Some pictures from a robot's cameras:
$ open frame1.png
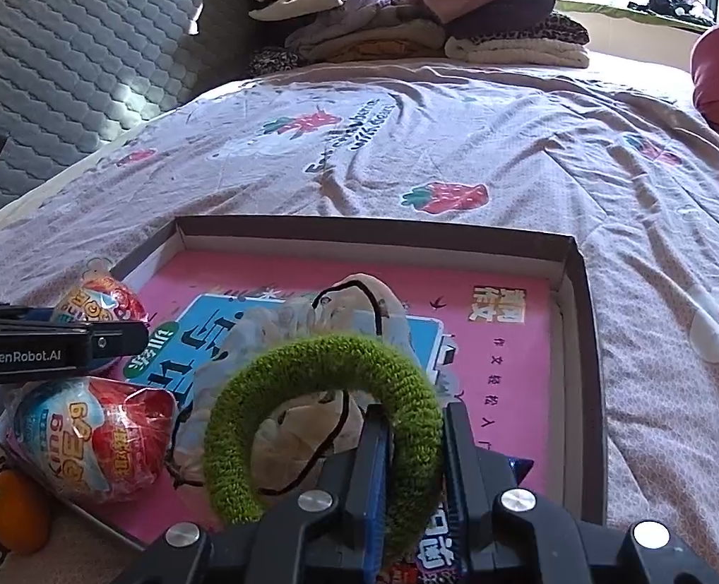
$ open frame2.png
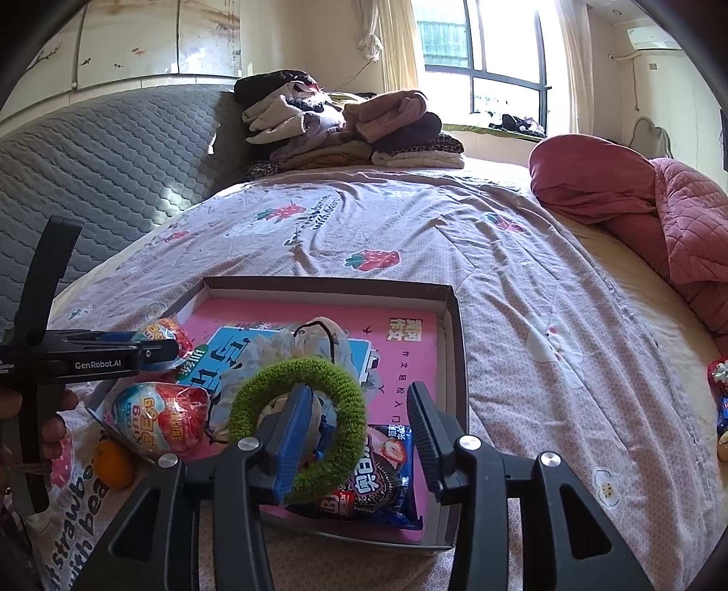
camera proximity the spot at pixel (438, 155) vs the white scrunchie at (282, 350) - the white scrunchie at (282, 350)
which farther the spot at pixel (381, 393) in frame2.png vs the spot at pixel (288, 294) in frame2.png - the spot at pixel (288, 294) in frame2.png
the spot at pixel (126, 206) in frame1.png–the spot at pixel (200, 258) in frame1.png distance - 7.8 inches
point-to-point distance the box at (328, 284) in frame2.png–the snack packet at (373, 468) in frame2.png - 7.9 inches
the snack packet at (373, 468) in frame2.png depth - 5.1 inches
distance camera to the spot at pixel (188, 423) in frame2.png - 5.9 inches
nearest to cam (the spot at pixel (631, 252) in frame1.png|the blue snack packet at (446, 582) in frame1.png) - the blue snack packet at (446, 582) in frame1.png
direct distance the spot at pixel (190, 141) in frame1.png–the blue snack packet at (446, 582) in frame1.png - 25.3 inches
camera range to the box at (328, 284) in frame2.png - 11.5 inches
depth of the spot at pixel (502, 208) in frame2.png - 20.2 inches
